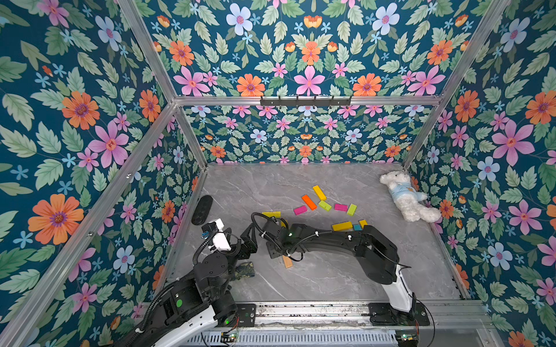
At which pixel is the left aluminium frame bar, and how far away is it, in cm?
(58, 271), 47.7 cm
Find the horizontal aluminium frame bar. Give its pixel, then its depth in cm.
(177, 100), 94.7 cm
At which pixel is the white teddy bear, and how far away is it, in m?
(401, 188), 0.992 m
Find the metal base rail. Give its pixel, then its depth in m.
(451, 314), 0.764 m
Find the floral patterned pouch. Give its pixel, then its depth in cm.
(248, 269), 83.4 cm
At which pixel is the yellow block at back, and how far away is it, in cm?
(318, 191), 109.5 cm
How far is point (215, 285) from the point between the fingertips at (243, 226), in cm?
21.1
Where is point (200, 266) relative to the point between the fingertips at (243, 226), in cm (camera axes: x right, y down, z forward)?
-4.5, 4.5, -20.6
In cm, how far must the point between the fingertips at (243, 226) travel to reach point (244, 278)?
28.0
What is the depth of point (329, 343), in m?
0.701
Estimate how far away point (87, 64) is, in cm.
58.0
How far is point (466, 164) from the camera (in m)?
0.843
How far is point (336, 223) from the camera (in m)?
0.991
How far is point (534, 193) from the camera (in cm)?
60.7
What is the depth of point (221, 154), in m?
1.212
